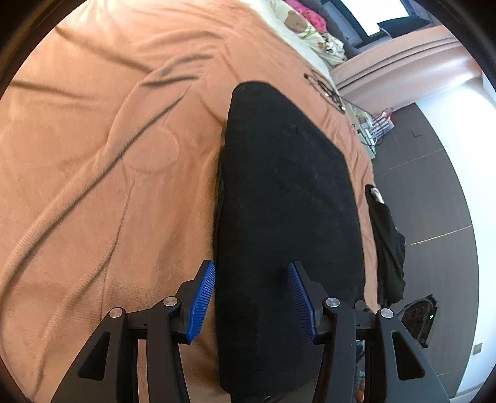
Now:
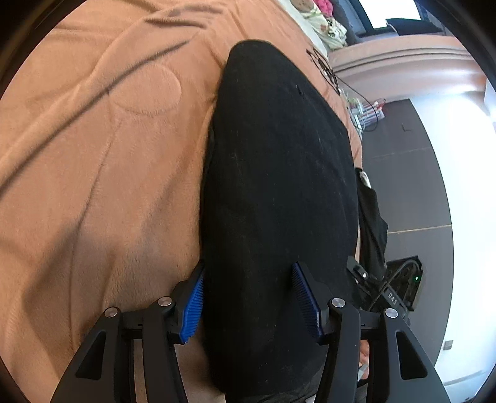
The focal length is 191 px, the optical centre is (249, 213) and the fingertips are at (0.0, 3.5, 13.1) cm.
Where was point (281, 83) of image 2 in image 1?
[278, 125]
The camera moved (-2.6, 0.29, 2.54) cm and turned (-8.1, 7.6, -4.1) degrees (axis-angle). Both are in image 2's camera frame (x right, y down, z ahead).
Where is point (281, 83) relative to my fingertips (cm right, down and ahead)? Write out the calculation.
Match in image 1: (278, 125)
Lens distortion: too large to triangulate
Estimated depth ~ 15.8 cm
Right of the camera ~ 3.3 cm
Down from the camera ~ -13.1 cm
From the fingertips = (right, down, depth) - fingertips = (3.3, -13.1, 15.8) - (0.0, 3.5, 13.1) = (3.3, -16.6, 2.7) cm
Would the fingertips close on that exact spot? no
